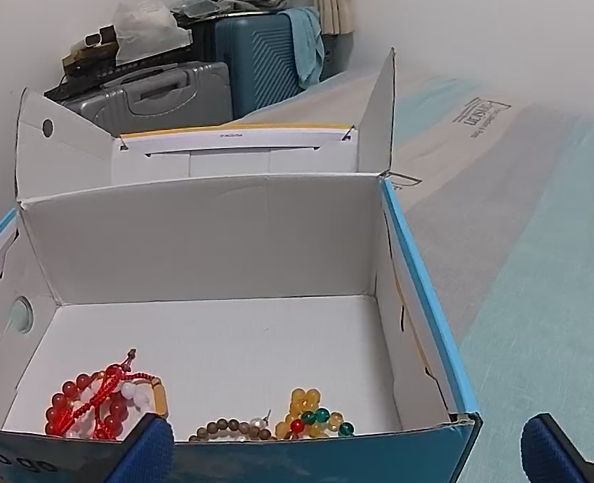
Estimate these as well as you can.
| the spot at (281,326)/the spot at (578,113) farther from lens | The spot at (578,113) |
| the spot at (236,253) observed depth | 37.5 cm |
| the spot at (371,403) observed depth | 29.1 cm |
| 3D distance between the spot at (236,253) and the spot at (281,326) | 7.4 cm |
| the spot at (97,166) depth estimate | 53.0 cm |
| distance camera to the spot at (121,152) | 57.8 cm |
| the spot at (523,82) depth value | 109.5 cm |
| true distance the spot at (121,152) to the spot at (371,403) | 48.6 cm |
